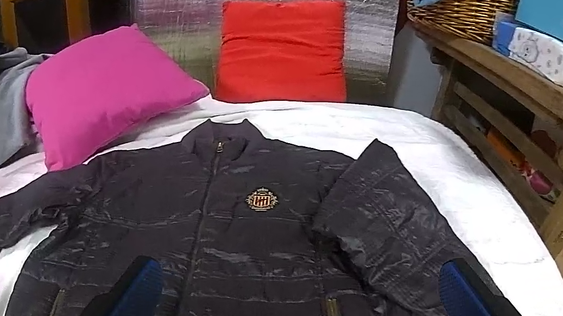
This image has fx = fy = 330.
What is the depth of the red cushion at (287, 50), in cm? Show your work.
Real span ≈ 38.8 cm
Edges: (220, 51), (343, 50)
Span in the image = √((343 − 220)² + (51 − 50)²) = 123 px
Distance = focal length × real span ÷ span in the image = 330 × 38.8 ÷ 123 = 104.1 cm
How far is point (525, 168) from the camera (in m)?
0.820
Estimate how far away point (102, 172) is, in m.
0.521
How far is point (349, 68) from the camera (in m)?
1.160
